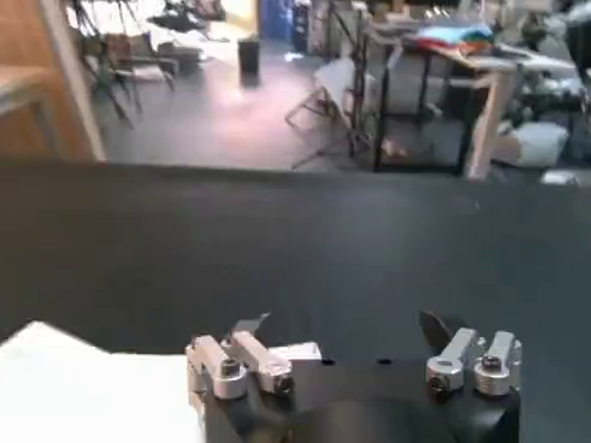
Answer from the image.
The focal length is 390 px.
Query: Where along the depth axis is point (183, 187), counting from the camera?
Result: 482 mm.
Query: Does point (377, 353) appear closer to the camera than point (421, 270) in this picture? Reply YES or NO.
Result: YES.
Query: Depth to point (182, 173), please.
Result: 512 mm.
Query: How much further away from here is point (220, 152) than point (76, 87)?
Result: 1837 mm.
Query: Compute the depth of point (290, 212) in camera coordinates.
Result: 429 mm.
